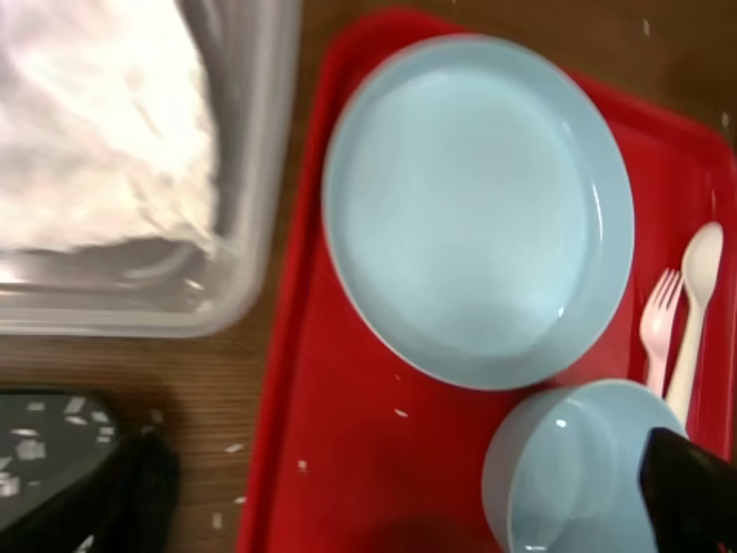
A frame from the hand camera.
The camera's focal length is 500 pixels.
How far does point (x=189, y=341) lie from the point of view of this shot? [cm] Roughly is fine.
Estimated at 23 centimeters.

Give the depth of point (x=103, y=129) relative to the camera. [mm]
I'd estimate 204 millimeters.

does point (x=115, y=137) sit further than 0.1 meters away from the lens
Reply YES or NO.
YES.

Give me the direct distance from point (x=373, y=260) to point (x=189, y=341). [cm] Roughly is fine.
roughly 9 centimeters

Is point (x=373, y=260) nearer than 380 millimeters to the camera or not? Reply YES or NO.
YES.

